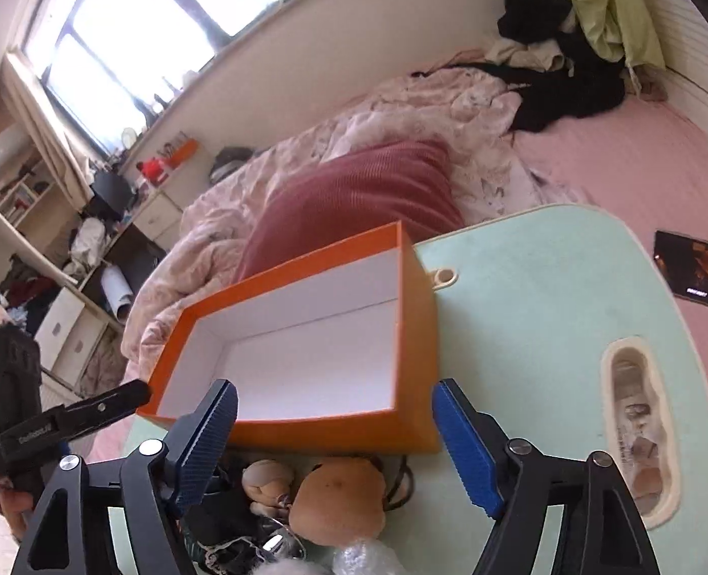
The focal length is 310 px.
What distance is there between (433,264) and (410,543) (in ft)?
0.707

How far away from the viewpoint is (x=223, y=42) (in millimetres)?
926

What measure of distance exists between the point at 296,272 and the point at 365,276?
2.22 inches

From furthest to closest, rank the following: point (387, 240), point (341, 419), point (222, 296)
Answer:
point (222, 296) → point (387, 240) → point (341, 419)

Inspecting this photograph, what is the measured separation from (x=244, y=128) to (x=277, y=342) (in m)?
1.255

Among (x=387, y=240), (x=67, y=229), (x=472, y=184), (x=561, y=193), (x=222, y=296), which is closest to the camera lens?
(x=387, y=240)

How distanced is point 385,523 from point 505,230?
0.234m

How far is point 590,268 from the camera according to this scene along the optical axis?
16.6cm

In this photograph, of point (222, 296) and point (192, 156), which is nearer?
point (222, 296)

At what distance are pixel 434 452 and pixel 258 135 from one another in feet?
4.588

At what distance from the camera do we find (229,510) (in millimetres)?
155

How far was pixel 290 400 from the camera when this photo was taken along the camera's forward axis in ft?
0.776

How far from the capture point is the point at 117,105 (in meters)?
0.988

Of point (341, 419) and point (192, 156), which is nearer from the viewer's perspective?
point (341, 419)

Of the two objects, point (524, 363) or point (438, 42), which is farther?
point (438, 42)

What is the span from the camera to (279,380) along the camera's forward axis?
0.259m

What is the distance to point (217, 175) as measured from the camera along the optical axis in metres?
1.323

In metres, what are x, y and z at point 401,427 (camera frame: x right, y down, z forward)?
(0.022, 0.064, 0.132)

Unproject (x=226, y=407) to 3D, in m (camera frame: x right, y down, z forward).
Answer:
(-0.041, 0.039, 0.090)

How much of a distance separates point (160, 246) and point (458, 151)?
1322 mm

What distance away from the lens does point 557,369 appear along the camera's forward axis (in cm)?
14.3

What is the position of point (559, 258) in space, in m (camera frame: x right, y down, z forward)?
(0.148, -0.022, 0.188)

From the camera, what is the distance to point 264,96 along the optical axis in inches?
43.53
